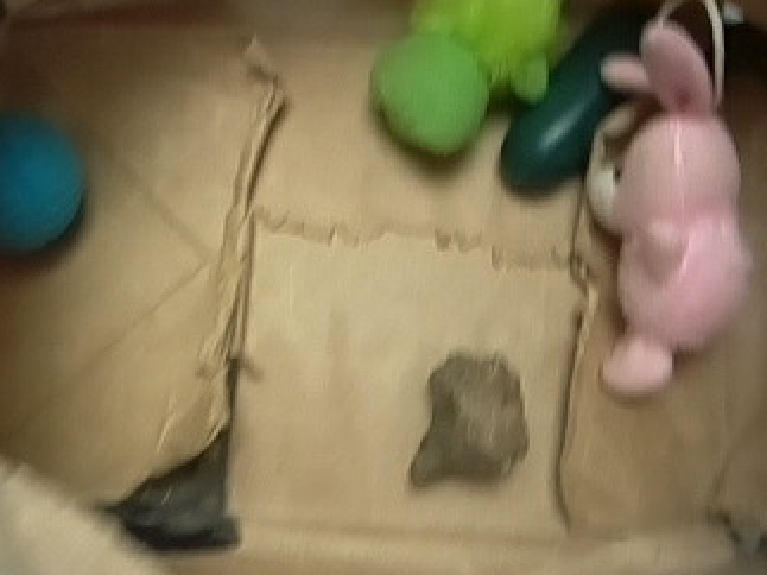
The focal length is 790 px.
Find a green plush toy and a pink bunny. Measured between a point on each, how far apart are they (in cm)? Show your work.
Green plush toy: pixel (485, 20), depth: about 21.7 cm
Pink bunny: pixel (670, 198), depth: about 20.6 cm
Offset across the image: about 7.0 cm
Depth offset = 21.7 - 20.6 = 1.1 cm
Straight-line distance = sqrt(offset across the image^2 + depth offset^2) = sqrt(7.0^2 + 1.1^2) = 7.1 cm
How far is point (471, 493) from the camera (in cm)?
24.2
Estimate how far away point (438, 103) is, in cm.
22.2
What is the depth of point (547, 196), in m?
0.249
